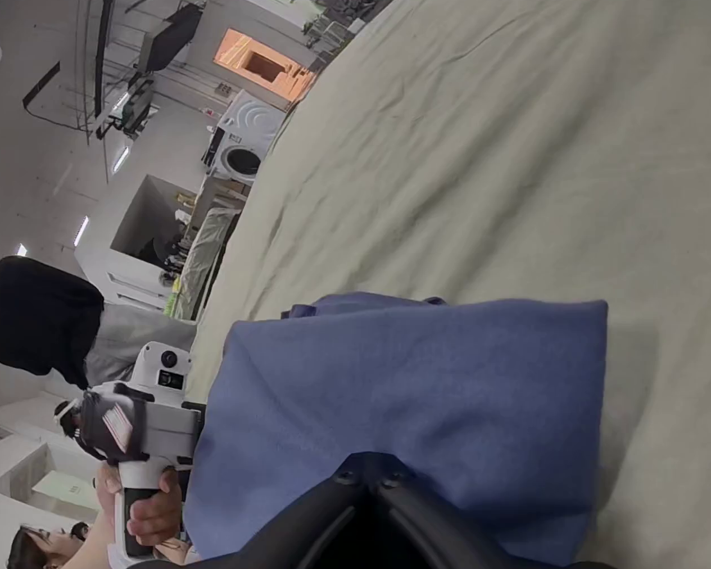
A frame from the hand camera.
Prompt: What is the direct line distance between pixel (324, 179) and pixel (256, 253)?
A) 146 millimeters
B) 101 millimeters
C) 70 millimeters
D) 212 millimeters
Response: D) 212 millimeters

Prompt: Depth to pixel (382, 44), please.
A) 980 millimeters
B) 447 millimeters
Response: B) 447 millimeters

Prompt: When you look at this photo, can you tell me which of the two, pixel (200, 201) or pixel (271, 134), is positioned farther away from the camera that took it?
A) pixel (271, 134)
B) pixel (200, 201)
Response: B) pixel (200, 201)

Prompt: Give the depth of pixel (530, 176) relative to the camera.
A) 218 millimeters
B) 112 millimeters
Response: B) 112 millimeters

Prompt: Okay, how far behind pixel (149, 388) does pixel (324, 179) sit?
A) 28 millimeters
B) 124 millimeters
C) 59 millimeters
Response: B) 124 millimeters

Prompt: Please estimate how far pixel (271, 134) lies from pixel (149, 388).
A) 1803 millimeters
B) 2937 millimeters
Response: B) 2937 millimeters

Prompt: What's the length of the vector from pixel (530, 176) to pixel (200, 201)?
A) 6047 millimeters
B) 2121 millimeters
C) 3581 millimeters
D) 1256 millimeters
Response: C) 3581 millimeters

